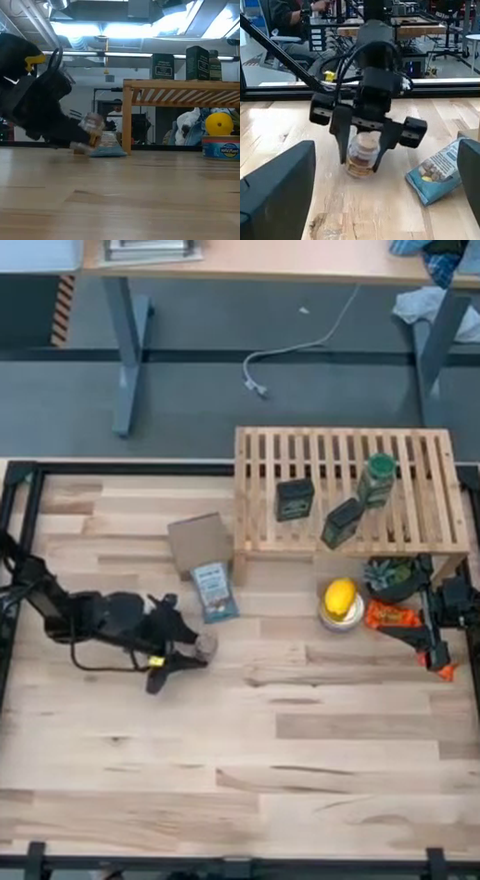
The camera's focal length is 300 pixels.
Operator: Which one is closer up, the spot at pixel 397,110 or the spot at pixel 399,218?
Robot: the spot at pixel 399,218
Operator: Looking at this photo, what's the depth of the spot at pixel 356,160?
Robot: 41.9 cm
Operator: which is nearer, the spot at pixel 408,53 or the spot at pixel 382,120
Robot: the spot at pixel 382,120
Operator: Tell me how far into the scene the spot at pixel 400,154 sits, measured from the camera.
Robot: 51.8 cm
